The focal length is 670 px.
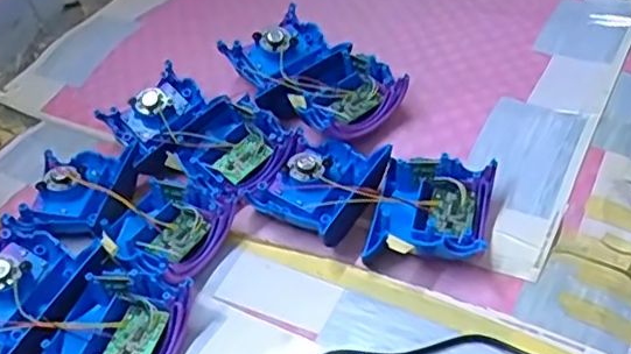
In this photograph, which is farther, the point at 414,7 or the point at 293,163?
the point at 414,7

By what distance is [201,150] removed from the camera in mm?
542

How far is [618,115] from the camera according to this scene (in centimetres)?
52.9

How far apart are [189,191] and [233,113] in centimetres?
9.7

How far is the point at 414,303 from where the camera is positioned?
0.437m

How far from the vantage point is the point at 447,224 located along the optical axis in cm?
46.1

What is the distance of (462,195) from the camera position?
0.476 m

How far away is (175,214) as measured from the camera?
1.622 ft

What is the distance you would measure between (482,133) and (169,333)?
0.890 ft

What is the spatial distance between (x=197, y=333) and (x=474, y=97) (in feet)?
0.961

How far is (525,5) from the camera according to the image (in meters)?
0.654

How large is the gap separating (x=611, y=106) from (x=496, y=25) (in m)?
0.148

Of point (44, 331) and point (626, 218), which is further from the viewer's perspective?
point (626, 218)

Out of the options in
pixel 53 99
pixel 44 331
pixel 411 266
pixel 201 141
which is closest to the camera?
pixel 44 331

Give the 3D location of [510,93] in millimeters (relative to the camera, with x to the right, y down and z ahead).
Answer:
(162, -69, 562)

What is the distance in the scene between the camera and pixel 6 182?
1.919ft

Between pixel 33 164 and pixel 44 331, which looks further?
pixel 33 164

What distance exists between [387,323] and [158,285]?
0.150m

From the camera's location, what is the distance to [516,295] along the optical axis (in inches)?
17.18

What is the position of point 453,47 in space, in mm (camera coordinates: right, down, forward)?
(127, -121, 625)

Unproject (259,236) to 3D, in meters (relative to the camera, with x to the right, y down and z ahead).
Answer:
(-0.041, 0.044, 0.497)

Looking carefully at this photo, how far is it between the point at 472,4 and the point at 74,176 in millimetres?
412

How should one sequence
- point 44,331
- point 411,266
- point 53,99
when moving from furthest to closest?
point 53,99 → point 411,266 → point 44,331
